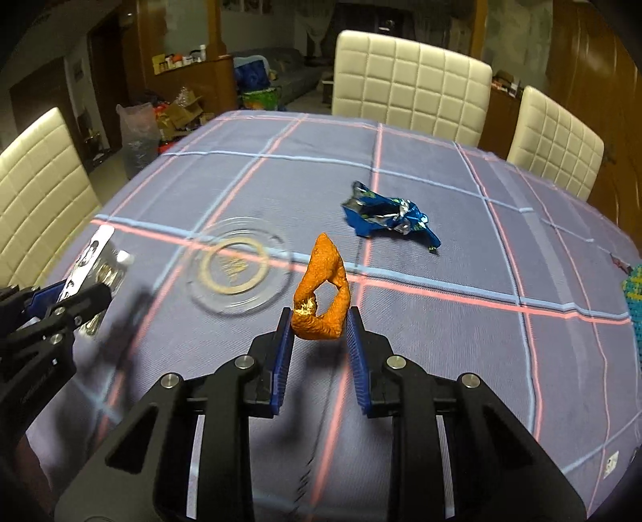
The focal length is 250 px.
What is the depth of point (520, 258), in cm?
20.4
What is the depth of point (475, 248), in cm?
21.0
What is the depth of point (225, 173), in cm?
27.9
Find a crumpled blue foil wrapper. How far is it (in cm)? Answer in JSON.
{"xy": [389, 215], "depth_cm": 20.0}
